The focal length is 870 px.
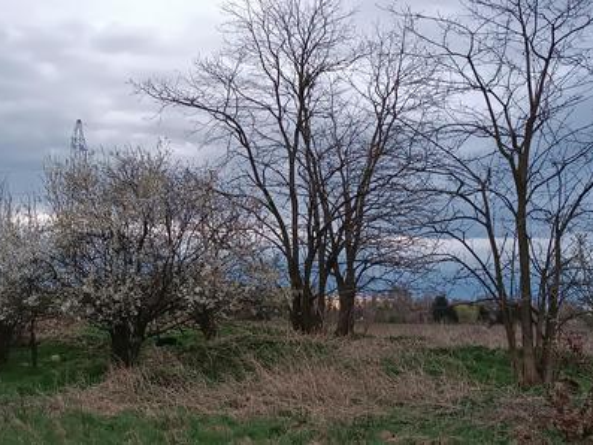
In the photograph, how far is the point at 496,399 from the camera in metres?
10.8

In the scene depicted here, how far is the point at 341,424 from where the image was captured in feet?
34.1

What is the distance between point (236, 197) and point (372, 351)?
6012mm

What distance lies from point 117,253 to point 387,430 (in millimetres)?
9149

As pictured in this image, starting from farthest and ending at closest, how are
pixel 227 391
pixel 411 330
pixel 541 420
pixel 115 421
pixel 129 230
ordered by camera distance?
pixel 411 330 > pixel 129 230 > pixel 227 391 > pixel 115 421 > pixel 541 420

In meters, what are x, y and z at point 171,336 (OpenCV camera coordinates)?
(-3.07, 2.80, 21.02)

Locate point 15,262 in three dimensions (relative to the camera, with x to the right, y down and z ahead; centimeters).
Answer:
(-625, 88, 1888)

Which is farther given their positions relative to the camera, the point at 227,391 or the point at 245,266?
the point at 245,266

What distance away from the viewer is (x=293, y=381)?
12562 mm

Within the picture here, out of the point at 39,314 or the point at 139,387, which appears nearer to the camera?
the point at 139,387

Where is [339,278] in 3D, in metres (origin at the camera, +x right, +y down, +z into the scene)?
(1.06, 1.38, 21.42)

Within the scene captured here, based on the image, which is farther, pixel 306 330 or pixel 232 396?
pixel 306 330

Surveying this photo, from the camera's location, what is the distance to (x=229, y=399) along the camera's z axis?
1256cm

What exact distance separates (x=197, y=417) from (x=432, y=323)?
18.9 m

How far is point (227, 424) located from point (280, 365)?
415cm

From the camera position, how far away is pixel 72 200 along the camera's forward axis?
801 inches

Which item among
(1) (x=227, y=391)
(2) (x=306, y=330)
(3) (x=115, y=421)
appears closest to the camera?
(3) (x=115, y=421)

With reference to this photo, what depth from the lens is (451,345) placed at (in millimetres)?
18977

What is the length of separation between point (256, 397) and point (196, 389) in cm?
162

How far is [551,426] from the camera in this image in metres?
9.18

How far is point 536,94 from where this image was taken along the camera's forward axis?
1349cm

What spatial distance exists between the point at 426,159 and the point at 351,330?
8.38 meters

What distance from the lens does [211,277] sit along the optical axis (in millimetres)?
18024
